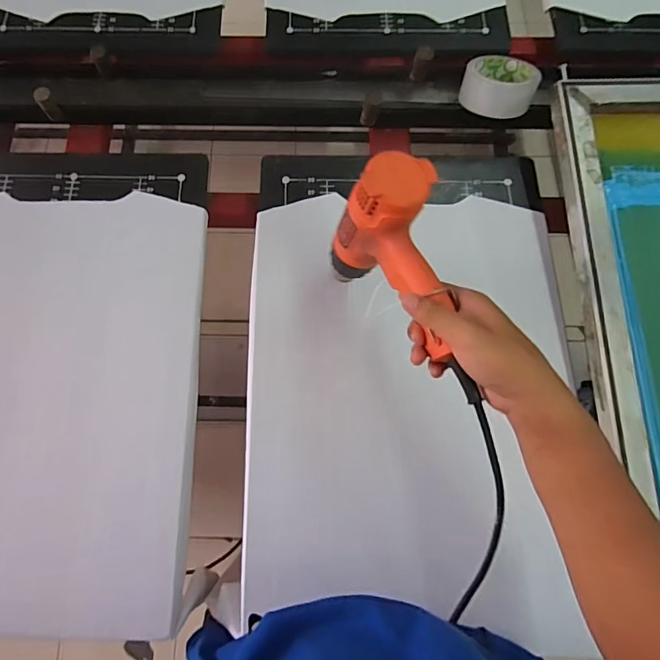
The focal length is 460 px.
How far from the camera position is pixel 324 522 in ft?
1.872

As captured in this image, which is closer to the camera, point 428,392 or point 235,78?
point 428,392

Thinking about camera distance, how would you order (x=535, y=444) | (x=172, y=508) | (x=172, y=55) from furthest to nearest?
1. (x=172, y=55)
2. (x=172, y=508)
3. (x=535, y=444)

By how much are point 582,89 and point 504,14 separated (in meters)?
0.253

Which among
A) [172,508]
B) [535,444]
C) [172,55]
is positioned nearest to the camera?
[535,444]

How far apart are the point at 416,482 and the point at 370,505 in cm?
6.4

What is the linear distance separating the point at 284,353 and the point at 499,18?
0.670 m

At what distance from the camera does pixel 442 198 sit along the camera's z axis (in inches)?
25.84

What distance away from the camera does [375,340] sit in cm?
60.2

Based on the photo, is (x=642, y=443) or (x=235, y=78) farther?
(x=235, y=78)

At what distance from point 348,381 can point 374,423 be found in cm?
5.8

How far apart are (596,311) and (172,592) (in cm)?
58.9

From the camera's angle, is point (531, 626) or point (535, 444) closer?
point (535, 444)

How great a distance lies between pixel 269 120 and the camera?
2.059 feet

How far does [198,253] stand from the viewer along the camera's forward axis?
60.0cm

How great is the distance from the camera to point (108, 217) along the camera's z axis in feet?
2.012

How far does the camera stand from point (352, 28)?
2.321ft

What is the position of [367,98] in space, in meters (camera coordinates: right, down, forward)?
(0.052, -0.335, 0.624)

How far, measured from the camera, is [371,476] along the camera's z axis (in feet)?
1.907

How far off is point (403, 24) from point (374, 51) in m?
0.067

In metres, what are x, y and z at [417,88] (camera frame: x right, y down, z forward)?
(0.137, -0.386, 0.692)

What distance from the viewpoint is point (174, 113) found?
624 mm

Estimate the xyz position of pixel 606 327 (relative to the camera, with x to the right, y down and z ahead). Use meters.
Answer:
(0.321, -0.011, 0.586)
